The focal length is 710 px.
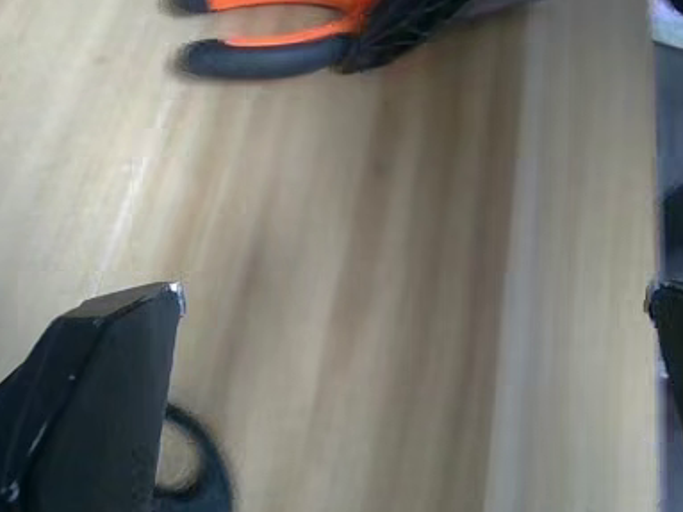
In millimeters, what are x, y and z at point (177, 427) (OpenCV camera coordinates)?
(-50, 52, 215)

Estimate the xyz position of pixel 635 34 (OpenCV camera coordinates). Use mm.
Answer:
(124, -94, 291)

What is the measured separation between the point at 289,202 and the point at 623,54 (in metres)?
0.154

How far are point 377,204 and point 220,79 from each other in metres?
0.081

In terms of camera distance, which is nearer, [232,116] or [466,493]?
[466,493]

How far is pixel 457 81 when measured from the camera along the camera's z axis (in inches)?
10.88

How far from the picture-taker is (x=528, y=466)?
0.213m

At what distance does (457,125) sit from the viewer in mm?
267

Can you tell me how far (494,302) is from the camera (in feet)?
0.776

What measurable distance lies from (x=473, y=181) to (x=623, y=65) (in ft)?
0.289

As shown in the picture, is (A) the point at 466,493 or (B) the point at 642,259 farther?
(B) the point at 642,259

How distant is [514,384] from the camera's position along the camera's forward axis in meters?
0.224

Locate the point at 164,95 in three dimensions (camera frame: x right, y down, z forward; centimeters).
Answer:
(-6.8, -6.2, 26.9)

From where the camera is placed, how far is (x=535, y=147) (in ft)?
0.867

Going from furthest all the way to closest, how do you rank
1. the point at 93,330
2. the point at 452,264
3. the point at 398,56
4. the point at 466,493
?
the point at 398,56, the point at 452,264, the point at 466,493, the point at 93,330

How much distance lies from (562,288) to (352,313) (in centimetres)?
7.3

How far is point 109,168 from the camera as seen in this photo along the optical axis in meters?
0.254

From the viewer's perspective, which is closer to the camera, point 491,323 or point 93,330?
point 93,330

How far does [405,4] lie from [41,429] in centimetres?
22.6

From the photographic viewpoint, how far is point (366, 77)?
0.276 metres

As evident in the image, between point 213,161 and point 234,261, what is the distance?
0.137ft

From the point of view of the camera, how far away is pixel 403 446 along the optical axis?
215 mm

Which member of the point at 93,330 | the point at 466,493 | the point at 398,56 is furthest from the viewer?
the point at 398,56
